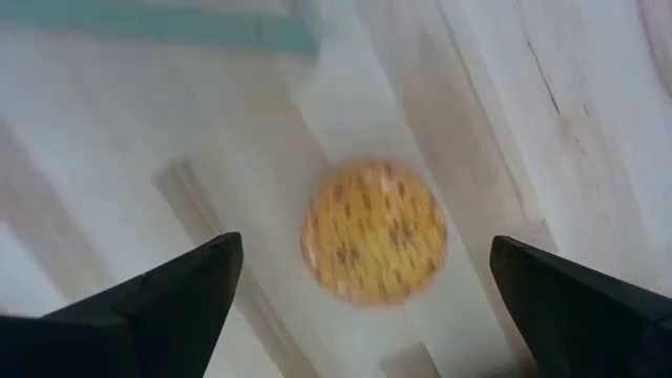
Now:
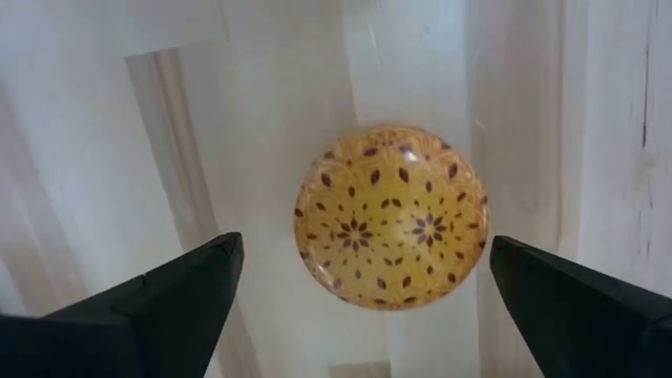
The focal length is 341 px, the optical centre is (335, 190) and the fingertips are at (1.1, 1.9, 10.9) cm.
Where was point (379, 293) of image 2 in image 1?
[383, 294]
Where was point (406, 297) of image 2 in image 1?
[404, 291]
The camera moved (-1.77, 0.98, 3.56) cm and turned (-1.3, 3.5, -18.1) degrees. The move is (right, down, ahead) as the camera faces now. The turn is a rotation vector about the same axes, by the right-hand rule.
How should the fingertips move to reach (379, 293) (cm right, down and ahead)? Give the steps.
Same point in image 1: (383, 294)
Lens distortion: small
Corrected for the turn = (383, 294) rotated by (1.3, -3.5, 18.1) degrees = (329, 292)
Disparity in x = 329 − 379 = -50 px
Pixels from centre = 329 − 335 = -6 px
Depth = (focal length × move right − pixels from centre × move ahead) ÷ disparity = (341 × (-1.77) − (-6) × 3.56) ÷ (-50) = (-603.57 − (-21.36)) ÷ (-50) = -582.21 ÷ (-50) = 11.6 cm
Right of the camera = (x − centre x) × depth ÷ focal length = (379 − 335) × 11.6 ÷ 341 = 1.5 cm
Down from the camera = (y − centre y) × depth ÷ focal length = (293 − 190) × 11.6 ÷ 341 = 3.5 cm
From the fingertips = (right, down, depth) − fingertips = (1.5, 3.5, 11.6) − (1.1, 1.9, 10.9) = (0.4, 1.6, 0.7) cm
Between the fingers? no
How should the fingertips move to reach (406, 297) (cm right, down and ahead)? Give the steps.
Same point in image 1: (404, 291)
Lens distortion: small
Corrected for the turn = (404, 291) rotated by (1.3, -3.5, 18.1) degrees = (350, 295)
Disparity in x = 350 − 406 = -56 px
Pixels from centre = 350 − 335 = 15 px
Depth = (focal length × move right − pixels from centre × move ahead) ÷ disparity = (341 × (-1.77) − 15 × 3.56) ÷ (-56) = (-603.57 − 53.4) ÷ (-56) = -656.97 ÷ (-56) = 11.7 cm
Right of the camera = (x − centre x) × depth ÷ focal length = (406 − 335) × 11.7 ÷ 341 = 2.4 cm
Down from the camera = (y − centre y) × depth ÷ focal length = (297 − 190) × 11.7 ÷ 341 = 3.7 cm
From the fingertips = (right, down, depth) − fingertips = (2.4, 3.7, 11.7) − (1.1, 1.9, 10.9) = (1.3, 1.8, 0.8) cm
Between the fingers? no
